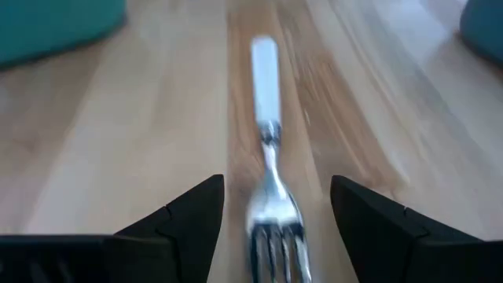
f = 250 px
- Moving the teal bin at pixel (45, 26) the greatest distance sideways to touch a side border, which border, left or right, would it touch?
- right
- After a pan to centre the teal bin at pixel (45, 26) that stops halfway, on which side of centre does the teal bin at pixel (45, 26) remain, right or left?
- left
